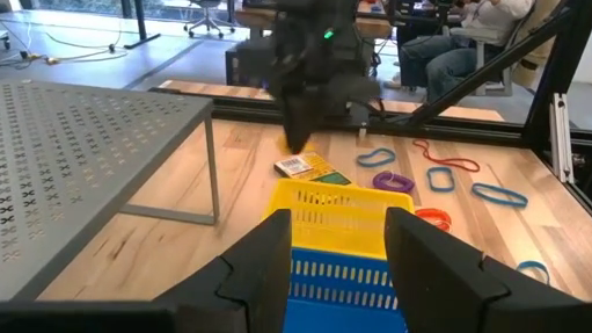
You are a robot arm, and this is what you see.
Q1. Horizontal and vertical move so the jaws point at the blue basket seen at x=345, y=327? Measure in m. Reply in plain English.
A1. 0.023 m to the right and 0.198 m down should do it.

Q2. What is the forward (approach-axis) distance from the jaw tips to the blue basket? Measure in m. Reply in plain English.
A2. The blue basket: 0.164 m.

